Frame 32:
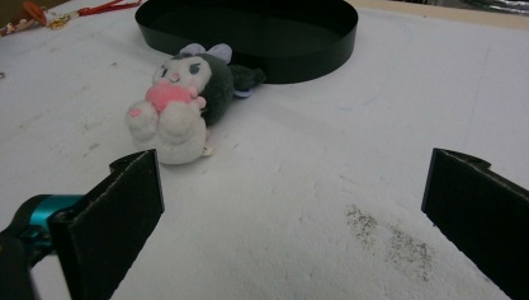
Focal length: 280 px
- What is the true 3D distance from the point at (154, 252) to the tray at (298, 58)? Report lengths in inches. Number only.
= 7.6
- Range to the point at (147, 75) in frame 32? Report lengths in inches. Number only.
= 12.1
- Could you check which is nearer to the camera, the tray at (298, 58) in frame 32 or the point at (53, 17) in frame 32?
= tray at (298, 58) in frame 32
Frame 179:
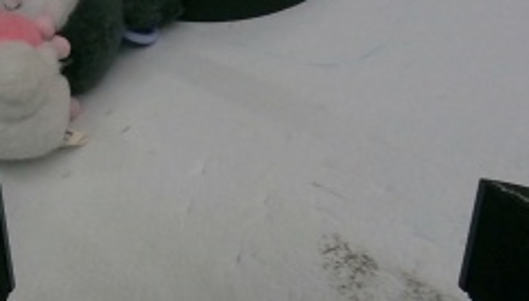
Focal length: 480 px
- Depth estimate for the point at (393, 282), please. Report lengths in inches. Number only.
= 6.3
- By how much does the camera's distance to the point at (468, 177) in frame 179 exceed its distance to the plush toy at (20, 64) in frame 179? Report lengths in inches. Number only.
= 1.4
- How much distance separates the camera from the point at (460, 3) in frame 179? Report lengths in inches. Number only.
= 10.6
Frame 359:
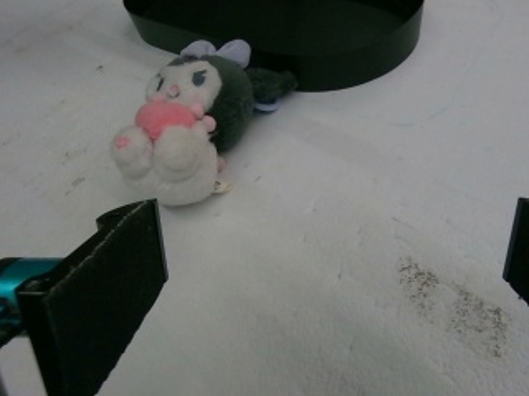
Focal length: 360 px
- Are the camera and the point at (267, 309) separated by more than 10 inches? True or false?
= false
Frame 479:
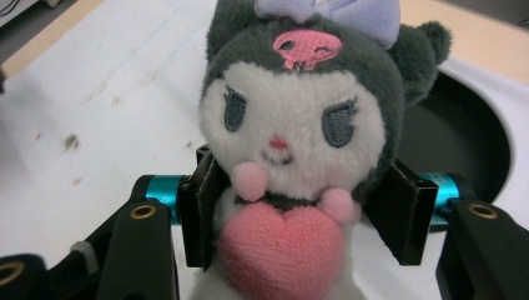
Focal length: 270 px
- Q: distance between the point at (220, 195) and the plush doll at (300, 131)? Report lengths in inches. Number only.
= 1.4
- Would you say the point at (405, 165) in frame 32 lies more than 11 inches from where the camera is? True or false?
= false
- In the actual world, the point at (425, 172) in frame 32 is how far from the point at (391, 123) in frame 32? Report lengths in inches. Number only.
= 1.9
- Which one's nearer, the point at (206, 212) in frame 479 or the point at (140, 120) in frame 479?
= point at (206, 212) in frame 479
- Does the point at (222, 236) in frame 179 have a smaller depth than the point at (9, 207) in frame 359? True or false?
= true
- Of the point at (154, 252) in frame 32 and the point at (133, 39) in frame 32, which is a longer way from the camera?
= point at (133, 39) in frame 32
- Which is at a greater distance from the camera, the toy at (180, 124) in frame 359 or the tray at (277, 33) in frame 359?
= tray
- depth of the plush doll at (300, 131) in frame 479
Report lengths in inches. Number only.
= 2.3
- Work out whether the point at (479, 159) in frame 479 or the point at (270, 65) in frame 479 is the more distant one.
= point at (479, 159) in frame 479
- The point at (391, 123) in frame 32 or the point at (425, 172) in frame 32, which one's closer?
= point at (425, 172) in frame 32
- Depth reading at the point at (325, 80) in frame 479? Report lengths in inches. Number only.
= 2.2
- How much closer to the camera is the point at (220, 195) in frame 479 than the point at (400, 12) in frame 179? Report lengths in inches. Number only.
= 7.2
